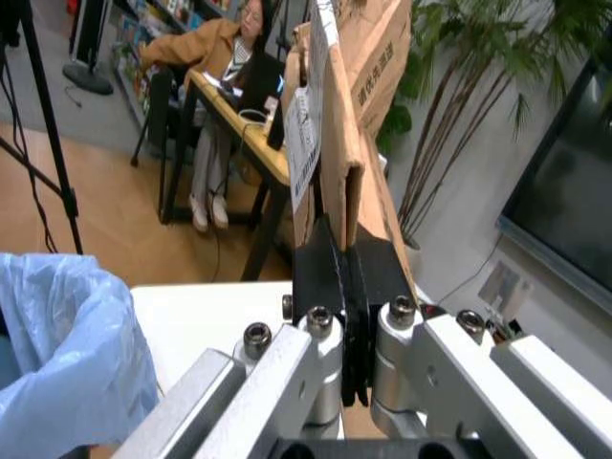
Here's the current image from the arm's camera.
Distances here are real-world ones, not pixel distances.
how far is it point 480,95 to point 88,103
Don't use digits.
Three hundred seventeen centimetres.

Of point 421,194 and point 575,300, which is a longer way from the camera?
Point 421,194.

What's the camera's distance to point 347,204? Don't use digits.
Twelve centimetres.

